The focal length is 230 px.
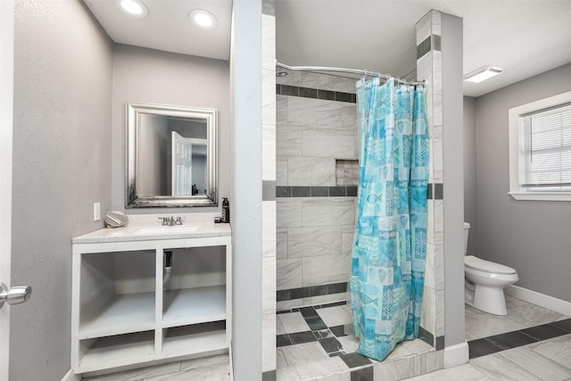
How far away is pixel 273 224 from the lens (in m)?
1.31

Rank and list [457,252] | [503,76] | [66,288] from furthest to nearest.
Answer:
[503,76], [457,252], [66,288]

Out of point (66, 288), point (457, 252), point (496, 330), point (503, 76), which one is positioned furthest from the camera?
point (503, 76)

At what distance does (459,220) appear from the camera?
1.63 meters

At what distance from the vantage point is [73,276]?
55.1 inches

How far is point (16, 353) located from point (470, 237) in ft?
13.5

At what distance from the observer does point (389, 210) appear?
5.02ft

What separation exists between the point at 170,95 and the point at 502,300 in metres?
3.65

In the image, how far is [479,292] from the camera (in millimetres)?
2338

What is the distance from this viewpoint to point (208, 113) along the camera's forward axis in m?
2.14

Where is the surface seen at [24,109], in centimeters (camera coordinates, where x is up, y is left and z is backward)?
(37, 120, -107)

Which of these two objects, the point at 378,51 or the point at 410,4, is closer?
the point at 410,4

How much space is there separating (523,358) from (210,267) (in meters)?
2.48

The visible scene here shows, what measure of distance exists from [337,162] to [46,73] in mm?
2228

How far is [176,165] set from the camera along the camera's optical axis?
6.84ft

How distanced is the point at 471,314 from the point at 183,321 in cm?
259

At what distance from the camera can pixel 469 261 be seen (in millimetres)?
2492

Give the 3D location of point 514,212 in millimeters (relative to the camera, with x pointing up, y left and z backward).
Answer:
(-253, -2595, -2646)

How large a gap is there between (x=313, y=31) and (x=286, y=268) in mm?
2065

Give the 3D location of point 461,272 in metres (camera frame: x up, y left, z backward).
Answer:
(-0.58, -1.24, -1.64)

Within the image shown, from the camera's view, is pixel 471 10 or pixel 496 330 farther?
pixel 496 330

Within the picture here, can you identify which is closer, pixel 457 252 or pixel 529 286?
pixel 457 252

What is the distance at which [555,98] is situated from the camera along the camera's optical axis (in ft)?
7.60
